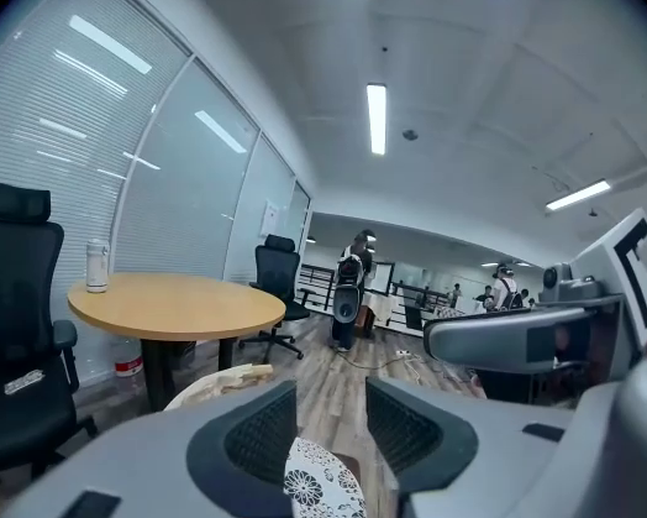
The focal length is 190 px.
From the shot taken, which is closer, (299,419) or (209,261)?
(299,419)

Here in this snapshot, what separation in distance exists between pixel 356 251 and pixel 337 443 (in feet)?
6.526

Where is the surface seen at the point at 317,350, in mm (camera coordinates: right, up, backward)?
(-68, -1062, -1992)

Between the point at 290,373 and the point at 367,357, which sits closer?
the point at 290,373

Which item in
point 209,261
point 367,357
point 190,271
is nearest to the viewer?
point 190,271

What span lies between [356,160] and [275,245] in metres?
2.857

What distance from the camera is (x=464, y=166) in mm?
3008

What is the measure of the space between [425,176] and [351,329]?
11.007 ft

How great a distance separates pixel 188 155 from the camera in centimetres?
117.6

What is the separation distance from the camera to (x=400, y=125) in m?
2.716

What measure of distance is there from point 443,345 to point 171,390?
143.0 cm

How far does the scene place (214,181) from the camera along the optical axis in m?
1.485

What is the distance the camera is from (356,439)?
2.589ft

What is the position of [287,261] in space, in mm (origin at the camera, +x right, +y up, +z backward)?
(-413, -25, -2088)

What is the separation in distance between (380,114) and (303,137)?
57.90 inches

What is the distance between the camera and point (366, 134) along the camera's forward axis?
9.803ft

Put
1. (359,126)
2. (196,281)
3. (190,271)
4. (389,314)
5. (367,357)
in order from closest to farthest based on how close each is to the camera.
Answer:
(196,281), (190,271), (367,357), (389,314), (359,126)

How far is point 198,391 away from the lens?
25.7cm

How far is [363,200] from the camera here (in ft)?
12.115

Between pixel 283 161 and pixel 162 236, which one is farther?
pixel 283 161

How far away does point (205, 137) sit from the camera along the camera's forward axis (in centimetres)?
127.8

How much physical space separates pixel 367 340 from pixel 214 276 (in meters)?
2.273

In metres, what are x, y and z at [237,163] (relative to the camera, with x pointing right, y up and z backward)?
(-0.858, 0.976, -1.717)
